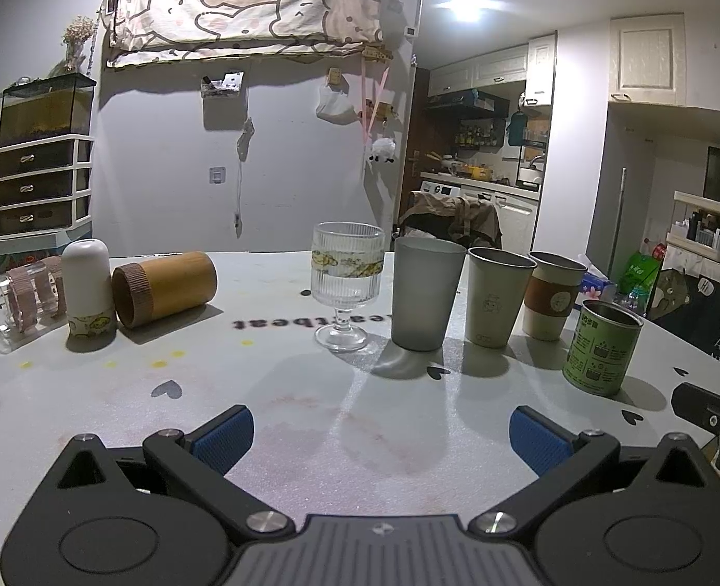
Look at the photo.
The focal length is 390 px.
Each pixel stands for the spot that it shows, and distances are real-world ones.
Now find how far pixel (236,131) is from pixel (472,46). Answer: About 2.149 metres apart.
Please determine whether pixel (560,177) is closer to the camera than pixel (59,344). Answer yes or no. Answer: No.
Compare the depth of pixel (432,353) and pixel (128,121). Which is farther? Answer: Pixel (128,121) sits farther back.
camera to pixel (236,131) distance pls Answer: Maybe 1.184 metres.
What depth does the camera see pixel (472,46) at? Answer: Roughly 2.386 metres.
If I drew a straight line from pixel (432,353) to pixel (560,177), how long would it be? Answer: About 1.932 metres apart.
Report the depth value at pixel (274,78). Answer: Approximately 1.155 metres.
